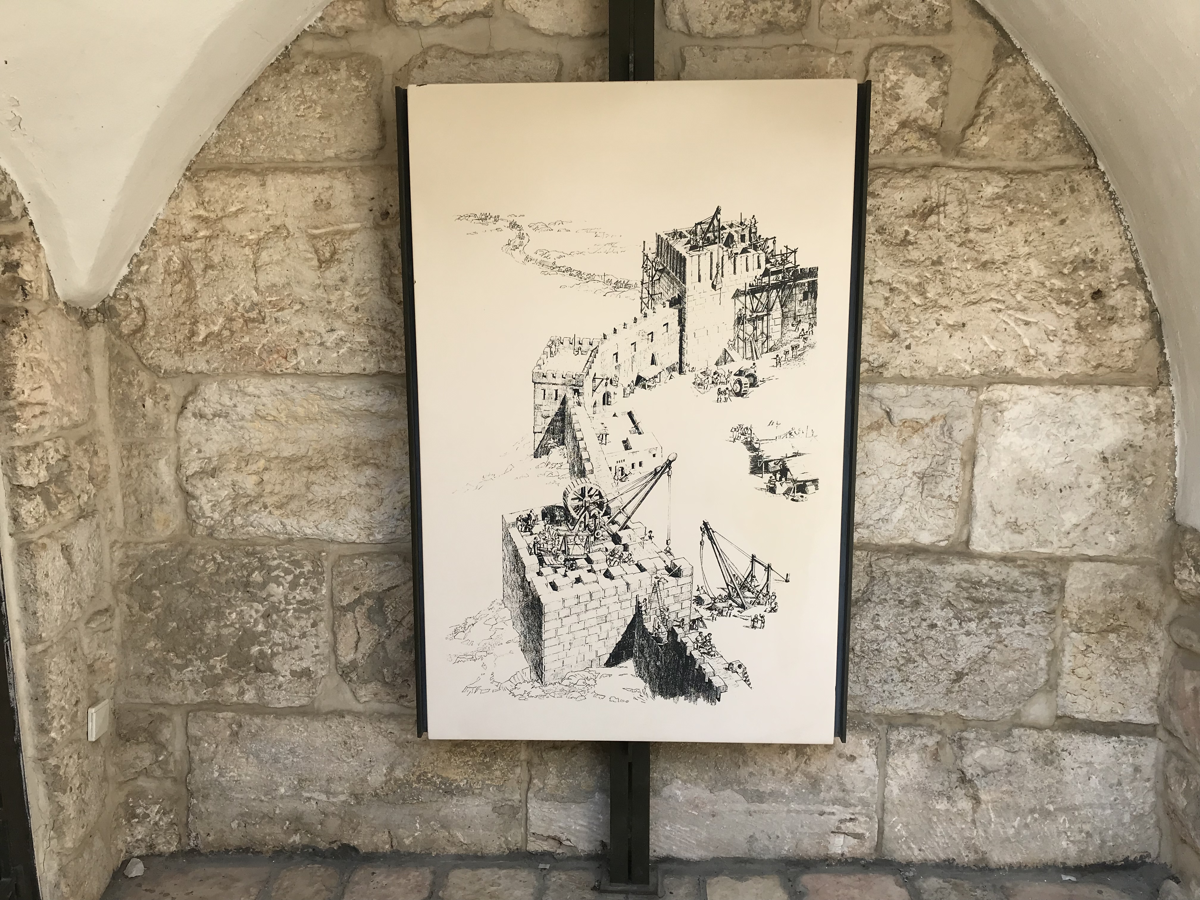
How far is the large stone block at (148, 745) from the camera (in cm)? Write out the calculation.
Endpoints: (126, 709), (126, 780)
Actual size ≈ 19.7 cm
Apparent size = 780 − 709 = 71 px
Focal length ≈ 970 px
Depth = focal length × actual size / apparent size = 970 × 19.7 / 71 = 269.1 cm
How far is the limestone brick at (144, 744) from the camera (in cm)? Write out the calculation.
Endpoints: (125, 709), (125, 781)
Actual size ≈ 19.8 cm
Apparent size = 781 − 709 = 72 px
Depth = focal length × actual size / apparent size = 970 × 19.8 / 72 = 266.8 cm
